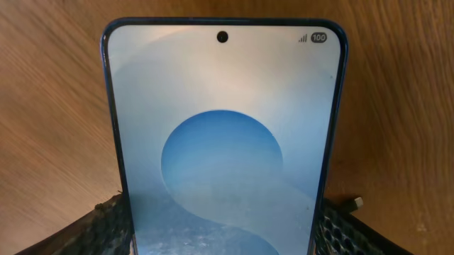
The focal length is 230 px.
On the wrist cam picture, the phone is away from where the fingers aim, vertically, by 0.036 m up.
